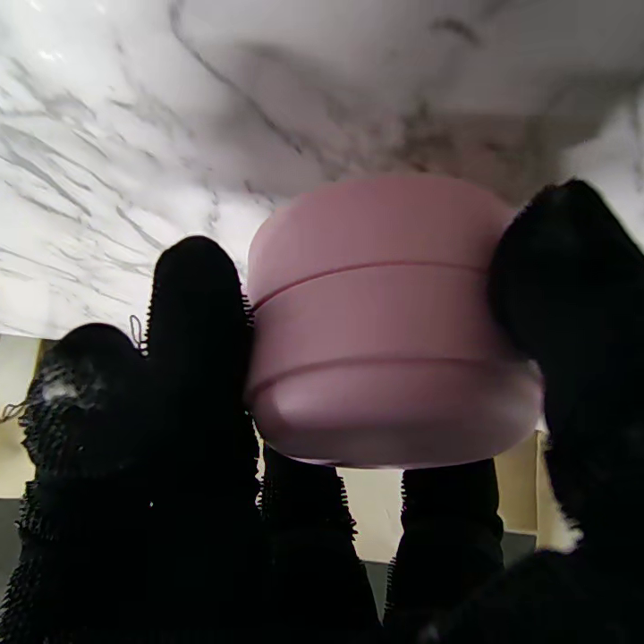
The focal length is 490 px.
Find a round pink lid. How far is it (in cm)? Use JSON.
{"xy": [385, 323], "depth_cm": 8.3}
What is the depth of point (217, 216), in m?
0.147
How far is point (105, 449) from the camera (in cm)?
6.8
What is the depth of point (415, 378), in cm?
8.2
